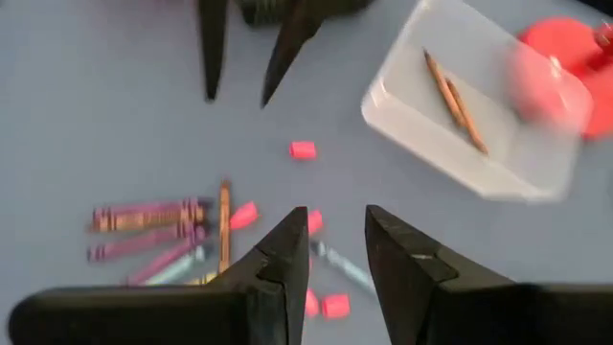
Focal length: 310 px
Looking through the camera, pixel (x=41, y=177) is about 24.8cm away.
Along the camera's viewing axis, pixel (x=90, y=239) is 24.5cm out.
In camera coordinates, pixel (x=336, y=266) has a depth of 27.9cm.
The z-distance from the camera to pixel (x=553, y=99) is 31.2cm.
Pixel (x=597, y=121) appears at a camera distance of 34.3cm.
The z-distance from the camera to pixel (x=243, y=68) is 30.0cm.
